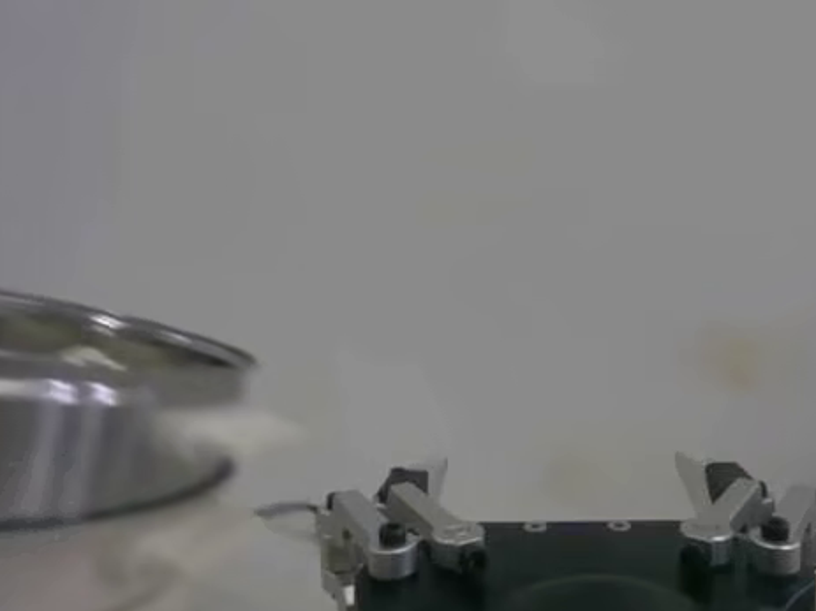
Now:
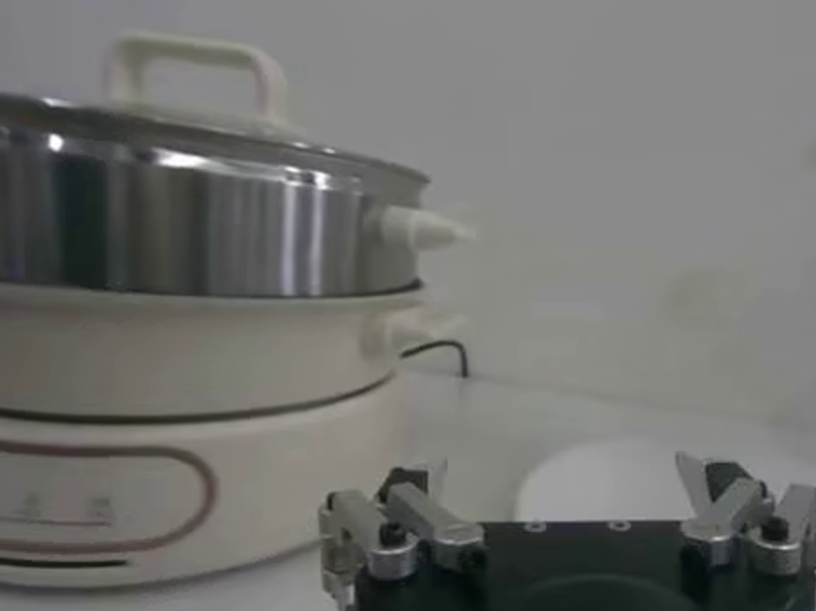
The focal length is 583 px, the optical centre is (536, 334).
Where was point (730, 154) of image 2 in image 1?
[625, 343]
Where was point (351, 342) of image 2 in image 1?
[106, 570]
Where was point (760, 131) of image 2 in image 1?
[655, 325]
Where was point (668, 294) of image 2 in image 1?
[554, 476]
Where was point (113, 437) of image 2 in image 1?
out of view
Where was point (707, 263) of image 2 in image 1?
[595, 448]
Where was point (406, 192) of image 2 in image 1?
[221, 396]
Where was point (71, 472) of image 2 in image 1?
out of view
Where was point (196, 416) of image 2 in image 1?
out of view
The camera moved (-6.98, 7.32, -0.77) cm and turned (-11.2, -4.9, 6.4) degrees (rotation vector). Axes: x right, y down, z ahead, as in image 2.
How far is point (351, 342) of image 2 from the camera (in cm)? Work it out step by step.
Match in image 1: (106, 570)
Lens distortion: small
Without the rotation = (106, 570) rotated by (11.2, 4.9, -6.4) degrees = (221, 475)
Shift in y = 475 - 342 = 133 px
Pixels from centre = 475 - 334 = 141 px
Depth = (focal length * move down - pixels from centre * move ahead) / shift = (583 * 7.32 - 141 * (-0.77)) / 133 = (4267.56 - (-108.57)) / 133 = 4376.13 / 133 = 32.9 cm
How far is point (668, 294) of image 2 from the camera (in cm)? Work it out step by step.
Match in image 1: (554, 476)
Lens distortion: small
Without the rotation = (554, 476) rotated by (11.2, 4.9, -6.4) degrees = (612, 355)
Shift in y = 355 - 294 = 61 px
Pixels from centre = 355 - 334 = 21 px
Depth = (focal length * move down - pixels from centre * move ahead) / shift = (583 * 7.32 - 21 * (-0.77)) / 61 = (4267.56 - (-16.17)) / 61 = 4283.73 / 61 = 70.2 cm
